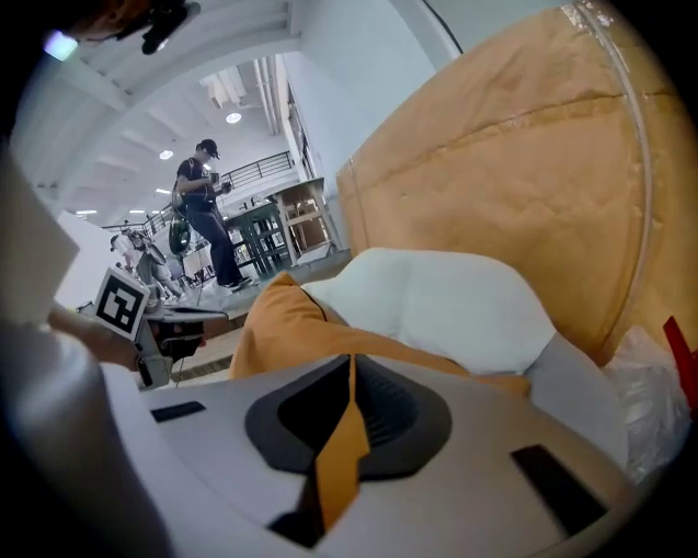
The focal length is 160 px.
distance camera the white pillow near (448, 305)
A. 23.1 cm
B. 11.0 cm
A
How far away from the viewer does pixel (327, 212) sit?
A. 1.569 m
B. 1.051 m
A
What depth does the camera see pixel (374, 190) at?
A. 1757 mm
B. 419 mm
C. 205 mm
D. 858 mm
D
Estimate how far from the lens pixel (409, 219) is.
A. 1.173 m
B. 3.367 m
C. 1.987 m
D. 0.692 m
D
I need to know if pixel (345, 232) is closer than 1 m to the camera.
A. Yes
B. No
B
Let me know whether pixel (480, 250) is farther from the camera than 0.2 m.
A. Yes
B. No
A
